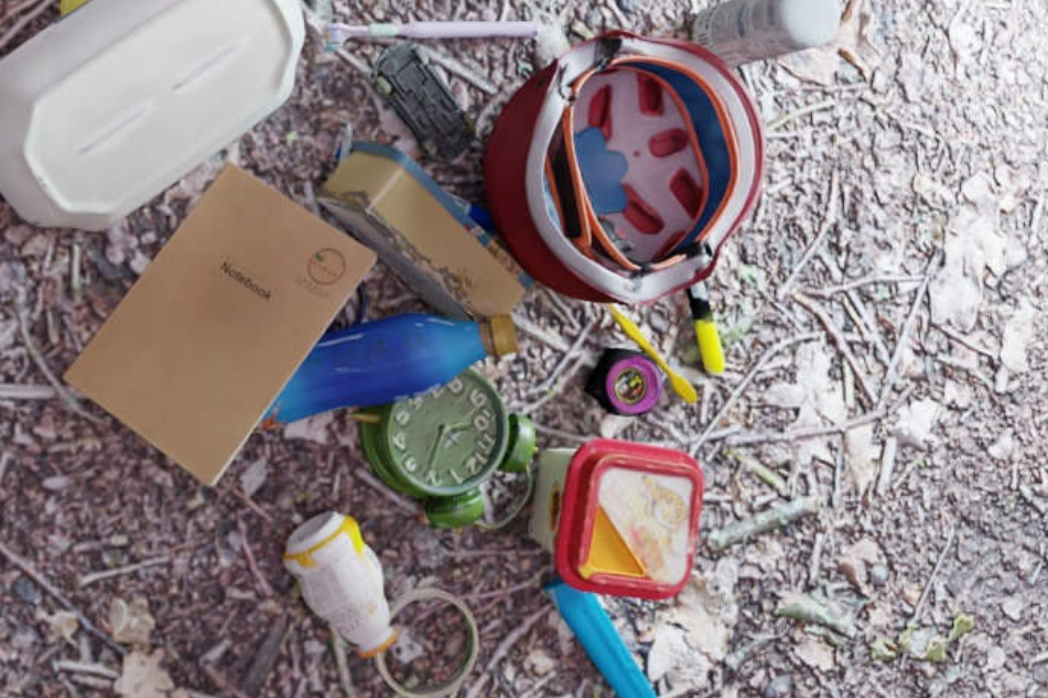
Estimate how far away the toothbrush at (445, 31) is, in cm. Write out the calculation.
Edges: (323, 36), (541, 32)
True span parallel to the image plane ≈ 17.8 cm
Span in the image = √((541 − 323)² + (36 − 32)²) = 218 px
Focal length ≈ 1400 px
Depth = focal length × true span ÷ span in the image = 1400 × 17.8 ÷ 218 = 114.3 cm
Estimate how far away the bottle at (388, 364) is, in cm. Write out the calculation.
Edges: (267, 409), (518, 347)
True span parallel to the image plane ≈ 19.4 cm
Span in the image = √((518 − 267)² + (409 − 347)²) = 259 px
Depth = focal length × true span ÷ span in the image = 1400 × 19.4 ÷ 259 = 104.9 cm
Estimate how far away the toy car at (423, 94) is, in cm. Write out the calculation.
Edges: (383, 51), (463, 153)
True span parallel to the image plane ≈ 10.4 cm
Span in the image = √((463 − 383)² + (153 − 51)²) = 130 px
Depth = focal length × true span ÷ span in the image = 1400 × 10.4 ÷ 130 = 112.0 cm
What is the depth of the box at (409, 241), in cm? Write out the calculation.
Edges: (341, 150), (515, 306)
True span parallel to the image plane ≈ 17.9 cm
Span in the image = √((515 − 341)² + (306 − 150)²) = 234 px
Depth = focal length × true span ÷ span in the image = 1400 × 17.9 ÷ 234 = 107.1 cm
